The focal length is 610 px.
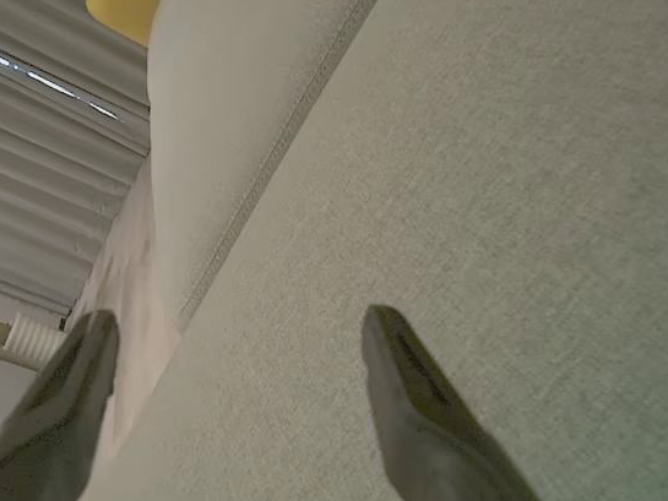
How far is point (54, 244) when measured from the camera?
3.767 meters

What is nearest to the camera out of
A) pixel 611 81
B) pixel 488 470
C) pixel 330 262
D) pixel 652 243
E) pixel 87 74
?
pixel 488 470

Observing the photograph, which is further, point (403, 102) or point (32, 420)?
point (403, 102)

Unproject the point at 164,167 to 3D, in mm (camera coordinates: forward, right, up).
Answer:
(885, -254, 126)

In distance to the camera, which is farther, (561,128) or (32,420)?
(561,128)

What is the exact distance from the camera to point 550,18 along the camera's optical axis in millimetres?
230

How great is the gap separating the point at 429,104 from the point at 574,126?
8.4 centimetres

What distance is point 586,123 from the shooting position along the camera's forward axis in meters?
0.196

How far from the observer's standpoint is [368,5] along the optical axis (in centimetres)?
55.6

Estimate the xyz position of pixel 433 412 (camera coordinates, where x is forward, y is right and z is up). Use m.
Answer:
(0.083, 0.013, -0.022)

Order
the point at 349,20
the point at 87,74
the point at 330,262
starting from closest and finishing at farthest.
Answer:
the point at 330,262 < the point at 349,20 < the point at 87,74

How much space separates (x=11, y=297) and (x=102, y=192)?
3.275 feet

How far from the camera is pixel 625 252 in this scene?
168mm

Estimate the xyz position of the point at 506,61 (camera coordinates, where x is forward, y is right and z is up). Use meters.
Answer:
(0.239, 0.062, 0.069)

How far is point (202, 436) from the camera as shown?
0.321m

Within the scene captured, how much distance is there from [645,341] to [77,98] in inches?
148.78

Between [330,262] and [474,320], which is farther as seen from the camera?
[330,262]

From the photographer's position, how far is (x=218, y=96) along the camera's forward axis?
0.723 m

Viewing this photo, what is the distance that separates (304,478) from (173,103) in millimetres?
928

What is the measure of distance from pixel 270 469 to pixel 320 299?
0.078 m

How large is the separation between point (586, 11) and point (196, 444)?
0.872 ft

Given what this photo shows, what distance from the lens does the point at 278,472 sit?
24.6cm

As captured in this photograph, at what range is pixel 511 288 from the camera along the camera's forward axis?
0.191 meters
